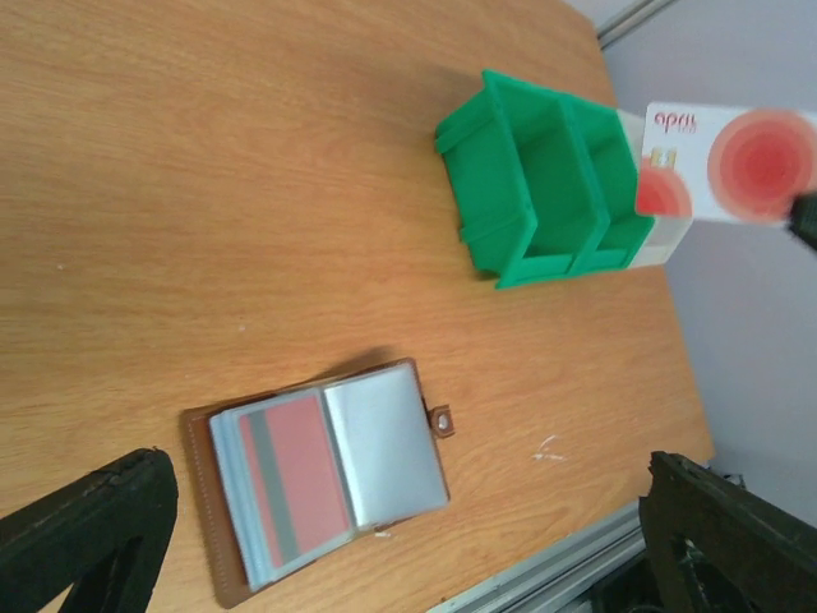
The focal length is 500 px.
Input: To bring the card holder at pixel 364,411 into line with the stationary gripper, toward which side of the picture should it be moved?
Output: right
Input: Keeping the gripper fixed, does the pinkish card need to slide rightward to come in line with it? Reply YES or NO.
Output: NO
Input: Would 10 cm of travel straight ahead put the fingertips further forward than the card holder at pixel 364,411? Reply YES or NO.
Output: NO
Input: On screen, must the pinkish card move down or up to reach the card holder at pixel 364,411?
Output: down
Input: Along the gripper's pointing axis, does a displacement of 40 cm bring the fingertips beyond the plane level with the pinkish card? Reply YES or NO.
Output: YES
